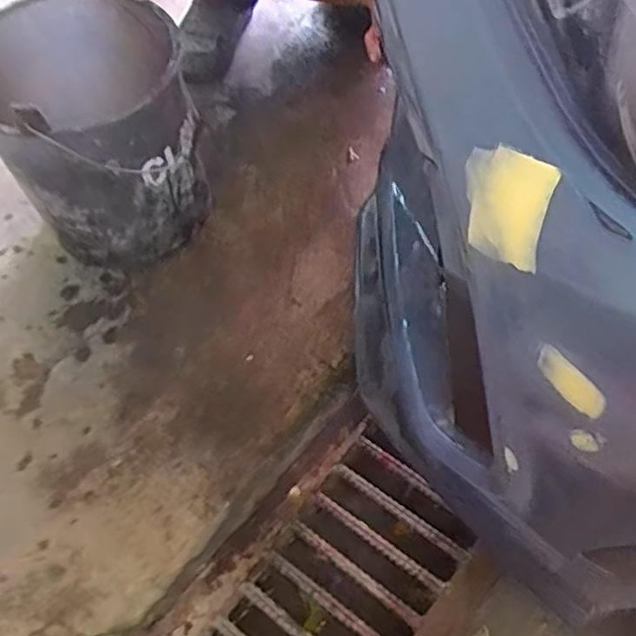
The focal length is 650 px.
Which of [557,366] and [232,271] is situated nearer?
[557,366]

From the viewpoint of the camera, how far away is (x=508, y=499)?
513mm

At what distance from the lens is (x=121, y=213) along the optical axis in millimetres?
982

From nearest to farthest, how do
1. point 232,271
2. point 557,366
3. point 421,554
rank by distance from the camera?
point 557,366, point 421,554, point 232,271

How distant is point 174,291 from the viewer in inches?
41.41

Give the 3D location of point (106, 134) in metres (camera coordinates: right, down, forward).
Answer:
(-0.268, -0.233, 0.864)

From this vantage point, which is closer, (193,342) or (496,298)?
(496,298)

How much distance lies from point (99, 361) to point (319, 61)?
0.818 metres

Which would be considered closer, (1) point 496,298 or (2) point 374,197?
(1) point 496,298

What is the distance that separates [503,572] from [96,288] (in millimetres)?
759

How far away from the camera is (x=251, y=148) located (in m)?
1.268

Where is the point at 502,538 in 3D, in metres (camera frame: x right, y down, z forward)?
(0.235, 0.281, 0.793)

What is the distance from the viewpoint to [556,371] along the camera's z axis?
0.358 m

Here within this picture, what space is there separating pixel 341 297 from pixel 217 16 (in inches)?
23.54

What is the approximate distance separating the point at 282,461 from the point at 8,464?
0.378 metres

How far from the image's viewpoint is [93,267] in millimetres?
1095

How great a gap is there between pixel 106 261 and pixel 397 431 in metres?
0.620

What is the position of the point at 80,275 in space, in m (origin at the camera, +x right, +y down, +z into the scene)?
(-0.390, -0.069, 1.112)

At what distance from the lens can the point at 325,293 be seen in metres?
1.055

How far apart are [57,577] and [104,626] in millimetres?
88

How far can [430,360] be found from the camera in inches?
26.07

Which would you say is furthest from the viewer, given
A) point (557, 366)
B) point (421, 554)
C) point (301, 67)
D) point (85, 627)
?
point (301, 67)

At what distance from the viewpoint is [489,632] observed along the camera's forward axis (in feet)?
2.467
